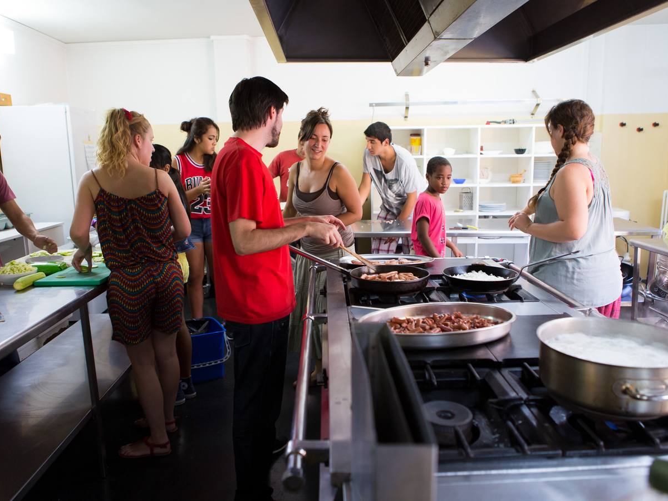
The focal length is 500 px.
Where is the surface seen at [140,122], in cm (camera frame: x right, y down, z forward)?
(-85, -56, 219)

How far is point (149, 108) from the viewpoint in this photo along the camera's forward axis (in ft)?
20.3

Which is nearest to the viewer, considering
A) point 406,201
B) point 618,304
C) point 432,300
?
point 432,300

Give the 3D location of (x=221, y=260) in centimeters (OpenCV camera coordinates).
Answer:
(-40, 4, 180)

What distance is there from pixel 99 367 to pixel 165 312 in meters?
0.94

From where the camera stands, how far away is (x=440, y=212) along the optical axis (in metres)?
2.78

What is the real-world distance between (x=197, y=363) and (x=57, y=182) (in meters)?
2.92

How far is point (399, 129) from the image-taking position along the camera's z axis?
5.98 meters

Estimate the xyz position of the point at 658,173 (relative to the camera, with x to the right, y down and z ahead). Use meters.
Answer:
(3.93, -0.93, 5.96)

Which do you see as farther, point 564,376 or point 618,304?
point 618,304

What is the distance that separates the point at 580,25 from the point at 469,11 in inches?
23.1

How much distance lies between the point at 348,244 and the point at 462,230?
2.00 meters

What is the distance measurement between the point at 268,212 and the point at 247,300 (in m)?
0.32

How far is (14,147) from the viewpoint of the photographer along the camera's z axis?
4848 millimetres

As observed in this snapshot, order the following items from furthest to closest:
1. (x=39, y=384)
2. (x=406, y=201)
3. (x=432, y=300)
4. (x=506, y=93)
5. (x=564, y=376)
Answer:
(x=506, y=93), (x=406, y=201), (x=39, y=384), (x=432, y=300), (x=564, y=376)

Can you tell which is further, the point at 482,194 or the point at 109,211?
the point at 482,194

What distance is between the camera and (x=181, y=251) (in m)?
2.78

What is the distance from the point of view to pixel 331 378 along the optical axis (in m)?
1.04

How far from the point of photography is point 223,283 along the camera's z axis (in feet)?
6.00

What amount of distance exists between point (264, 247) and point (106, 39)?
5561 millimetres

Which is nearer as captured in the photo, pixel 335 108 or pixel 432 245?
pixel 432 245

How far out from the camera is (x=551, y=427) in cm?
84

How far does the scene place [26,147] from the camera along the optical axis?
4862mm
